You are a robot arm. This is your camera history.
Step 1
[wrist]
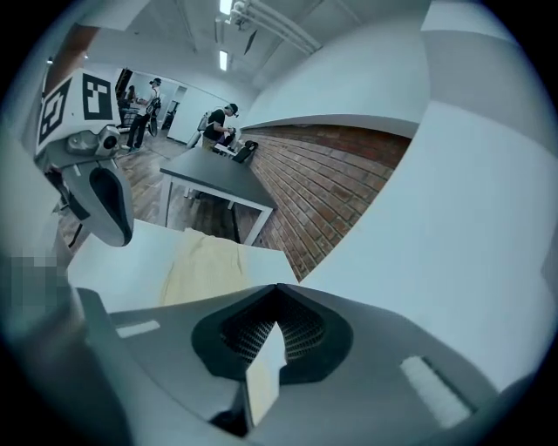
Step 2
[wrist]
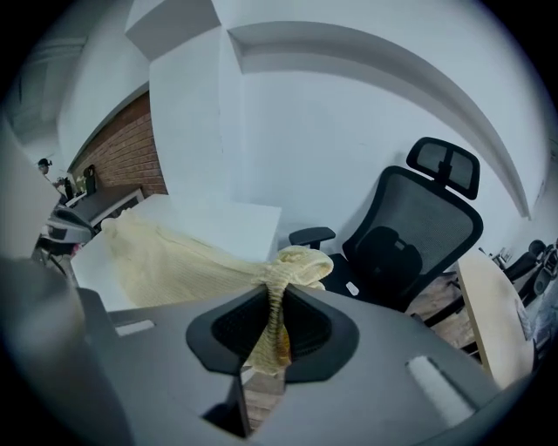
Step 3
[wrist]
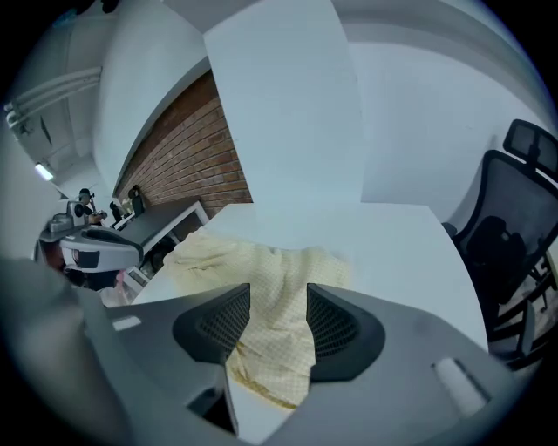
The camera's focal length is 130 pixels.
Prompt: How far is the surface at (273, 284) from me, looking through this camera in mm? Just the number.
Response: 231

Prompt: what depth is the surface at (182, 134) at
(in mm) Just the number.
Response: 667

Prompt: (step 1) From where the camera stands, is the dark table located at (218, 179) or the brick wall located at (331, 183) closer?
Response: brick wall

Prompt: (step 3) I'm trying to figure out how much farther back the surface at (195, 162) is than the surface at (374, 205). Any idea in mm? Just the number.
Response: 411

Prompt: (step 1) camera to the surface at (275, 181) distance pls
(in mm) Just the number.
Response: 1144

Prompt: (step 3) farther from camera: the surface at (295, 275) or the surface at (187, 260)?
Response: surface at (187, 260)

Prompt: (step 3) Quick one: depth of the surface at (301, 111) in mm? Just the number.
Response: 297

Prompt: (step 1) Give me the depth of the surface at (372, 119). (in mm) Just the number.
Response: 390

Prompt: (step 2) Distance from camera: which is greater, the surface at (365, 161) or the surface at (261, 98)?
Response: surface at (365, 161)

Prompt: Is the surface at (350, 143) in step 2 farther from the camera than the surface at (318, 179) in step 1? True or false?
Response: false

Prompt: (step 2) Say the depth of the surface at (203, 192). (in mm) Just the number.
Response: 570

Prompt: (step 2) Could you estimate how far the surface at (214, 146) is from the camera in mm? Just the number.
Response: 441

